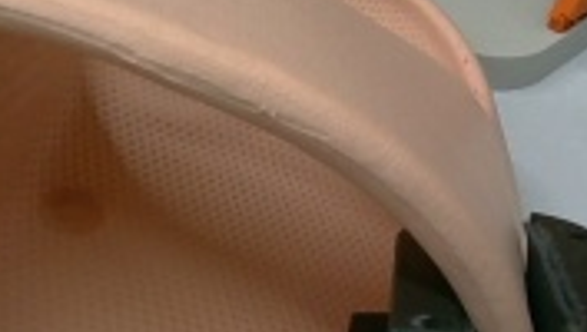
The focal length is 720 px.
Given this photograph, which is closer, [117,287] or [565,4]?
[117,287]

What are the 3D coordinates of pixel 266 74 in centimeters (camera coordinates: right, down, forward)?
(-0.2, -0.9, 7.1)

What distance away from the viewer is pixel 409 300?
0.077 m

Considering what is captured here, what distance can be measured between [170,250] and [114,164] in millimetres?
22

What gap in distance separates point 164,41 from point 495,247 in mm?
40

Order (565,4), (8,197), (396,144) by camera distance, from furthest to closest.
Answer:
(565,4) → (8,197) → (396,144)

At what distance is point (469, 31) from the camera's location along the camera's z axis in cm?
22.5

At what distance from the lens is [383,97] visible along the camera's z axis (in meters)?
0.080

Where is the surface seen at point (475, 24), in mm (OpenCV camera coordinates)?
(58, -45, 227)

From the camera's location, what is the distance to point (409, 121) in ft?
0.262

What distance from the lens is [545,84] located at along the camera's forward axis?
0.219 meters

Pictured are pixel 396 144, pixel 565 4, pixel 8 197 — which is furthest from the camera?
pixel 565 4

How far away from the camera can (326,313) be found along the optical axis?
152mm

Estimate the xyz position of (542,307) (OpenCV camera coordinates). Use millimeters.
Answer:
(29, 16, 80)

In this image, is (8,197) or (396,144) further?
(8,197)

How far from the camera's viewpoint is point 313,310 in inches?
6.03

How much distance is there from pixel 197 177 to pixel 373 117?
0.314 feet

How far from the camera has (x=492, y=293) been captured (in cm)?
7.5

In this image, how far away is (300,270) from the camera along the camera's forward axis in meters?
0.160

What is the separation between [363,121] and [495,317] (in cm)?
2.5

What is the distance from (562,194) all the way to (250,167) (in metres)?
0.082

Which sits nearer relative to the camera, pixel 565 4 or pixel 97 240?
pixel 97 240

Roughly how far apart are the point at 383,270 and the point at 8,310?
2.82 inches
